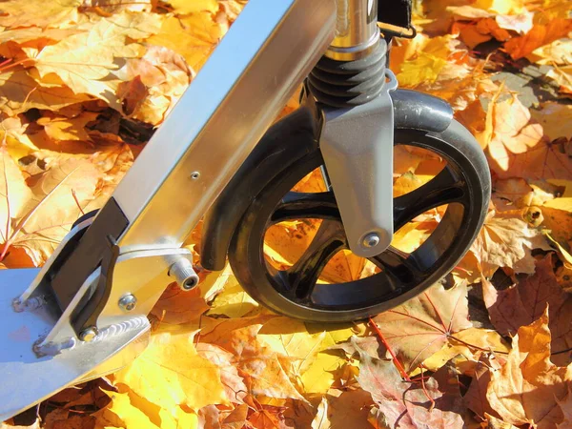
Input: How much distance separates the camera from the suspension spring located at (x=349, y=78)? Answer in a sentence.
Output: Relative to the camera, the suspension spring located at (x=349, y=78) sits at a depth of 698 mm.
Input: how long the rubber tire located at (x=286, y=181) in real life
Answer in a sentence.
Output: Judging from the image, the rubber tire located at (x=286, y=181) is about 201 mm long.
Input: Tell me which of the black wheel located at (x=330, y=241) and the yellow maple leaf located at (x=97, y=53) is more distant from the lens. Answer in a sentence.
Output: Between the black wheel located at (x=330, y=241) and the yellow maple leaf located at (x=97, y=53), the one lying at greater depth is the yellow maple leaf.
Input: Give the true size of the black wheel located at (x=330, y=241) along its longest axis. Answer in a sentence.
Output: The real-world length of the black wheel located at (x=330, y=241) comes to approximately 210 mm.
